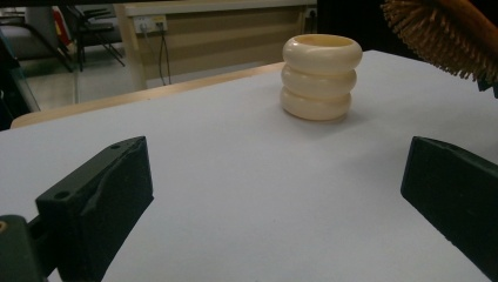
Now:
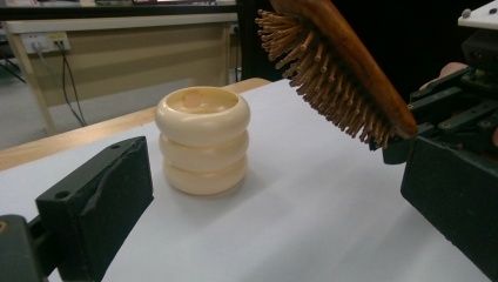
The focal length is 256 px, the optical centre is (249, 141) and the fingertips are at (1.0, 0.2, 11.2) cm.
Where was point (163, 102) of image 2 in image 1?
[290, 40]
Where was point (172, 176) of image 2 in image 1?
[288, 102]
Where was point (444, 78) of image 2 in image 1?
out of view
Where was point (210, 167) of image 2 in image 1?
[323, 95]
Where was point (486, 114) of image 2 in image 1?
out of view
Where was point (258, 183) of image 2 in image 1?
[359, 119]
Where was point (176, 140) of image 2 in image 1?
[298, 69]
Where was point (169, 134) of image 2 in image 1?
[293, 64]
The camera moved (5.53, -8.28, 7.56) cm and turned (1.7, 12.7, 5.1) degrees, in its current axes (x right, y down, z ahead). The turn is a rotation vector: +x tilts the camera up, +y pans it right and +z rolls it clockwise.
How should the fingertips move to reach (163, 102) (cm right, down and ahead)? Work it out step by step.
Match in image 1: (290, 40)
Lens distortion: small
Corrected for the turn = (290, 40) rotated by (-1.7, -12.7, -5.1) degrees = (224, 49)
Disparity in x = 224 - 163 = 61 px
Pixels from centre = 224 - 249 = -25 px
Depth = (focal length · move right - pixels from centre · move ahead) / disparity = (256 · 5.53 - (-25) · 7.56) / 61 = (1415.68 - (-189)) / 61 = 1604.68 / 61 = 26.3 cm
Right of the camera = (x - centre x) · depth / focal length = (163 - 249) · 26.3 / 256 = -8.8 cm
Down from the camera = (y - centre y) · depth / focal length = (102 - 141) · 26.3 / 256 = -4.0 cm
Offset = (right, down, depth) - fingertips = (-8.8, -4.0, 26.3) - (1.0, 0.2, 11.2) = (-9.8, -4.2, 15.1) cm
Between the fingers? no
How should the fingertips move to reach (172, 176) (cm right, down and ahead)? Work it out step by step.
Match in image 1: (288, 102)
Lens distortion: small
Corrected for the turn = (288, 102) rotated by (-1.7, -12.7, -5.1) degrees = (228, 109)
Disparity in y = 109 - 176 = -67 px
Pixels from centre = 109 - 141 = -32 px
Depth = (focal length · move down - pixels from centre · move ahead) / disparity = (256 · (-8.28) - (-32) · 7.56) / (-67) = (-2119.68 - (-241.92)) / (-67) = -1877.76 / (-67) = 28.0 cm
Right of the camera = (x - centre x) · depth / focal length = (172 - 249) · 28.0 / 256 = -8.4 cm
Down from the camera = (y - centre y) · depth / focal length = (176 - 141) · 28.0 / 256 = 3.8 cm
Offset = (right, down, depth) - fingertips = (-8.4, 3.8, 28.0) - (1.0, 0.2, 11.2) = (-9.4, 3.6, 16.8) cm
Between the fingers? no
